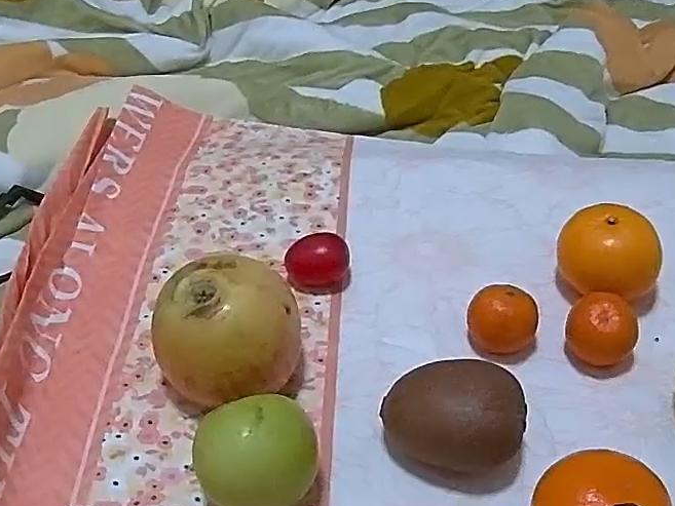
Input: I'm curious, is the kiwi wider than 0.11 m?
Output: no
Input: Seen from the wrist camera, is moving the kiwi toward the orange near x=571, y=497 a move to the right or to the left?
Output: right
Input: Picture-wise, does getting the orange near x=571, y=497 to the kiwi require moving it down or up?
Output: up
